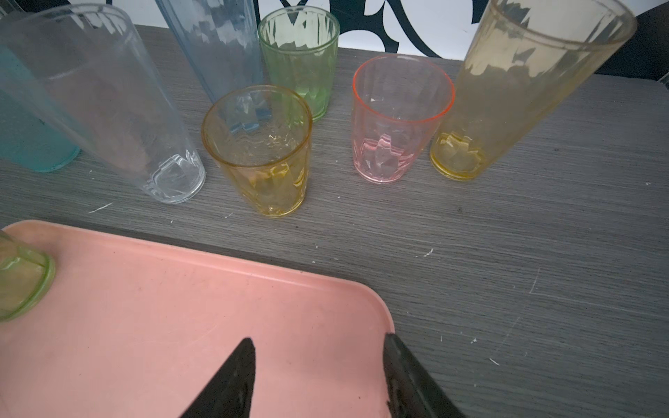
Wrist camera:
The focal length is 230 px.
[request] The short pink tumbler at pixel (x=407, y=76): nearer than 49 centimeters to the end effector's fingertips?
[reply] Yep
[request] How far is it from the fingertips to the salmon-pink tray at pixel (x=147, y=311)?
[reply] Close to 0.185 meters.
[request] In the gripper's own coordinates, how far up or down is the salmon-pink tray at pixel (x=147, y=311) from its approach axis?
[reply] Move 0.075 meters down.
